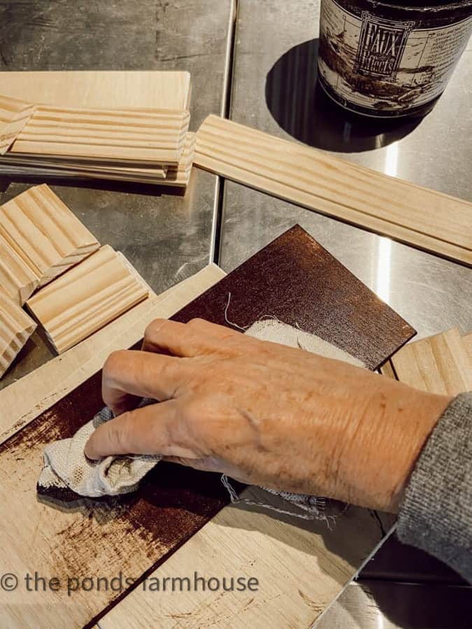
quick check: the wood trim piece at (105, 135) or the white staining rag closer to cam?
white staining rag
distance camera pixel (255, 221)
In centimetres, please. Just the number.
48.8
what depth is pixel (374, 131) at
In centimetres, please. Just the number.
51.9
